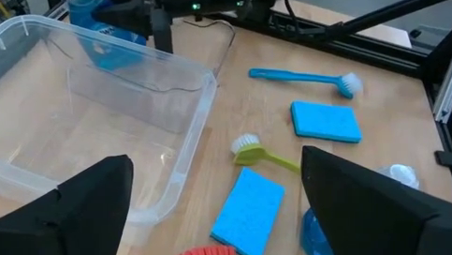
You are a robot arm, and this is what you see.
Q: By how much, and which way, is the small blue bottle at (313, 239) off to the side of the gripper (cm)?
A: 13.9 right
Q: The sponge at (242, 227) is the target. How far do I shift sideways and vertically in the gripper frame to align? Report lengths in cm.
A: 5.7 right, then 20.3 down
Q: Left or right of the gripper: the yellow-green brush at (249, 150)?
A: right
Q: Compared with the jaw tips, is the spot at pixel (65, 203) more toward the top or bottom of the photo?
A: bottom
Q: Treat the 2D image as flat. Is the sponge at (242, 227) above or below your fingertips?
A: below
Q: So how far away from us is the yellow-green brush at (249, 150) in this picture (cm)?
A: 41.2
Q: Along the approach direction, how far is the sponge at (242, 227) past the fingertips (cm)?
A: 19.2
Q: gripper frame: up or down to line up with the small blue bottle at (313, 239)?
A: down
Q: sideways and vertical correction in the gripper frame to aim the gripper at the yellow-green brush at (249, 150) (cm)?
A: 7.5 right, then 14.3 down
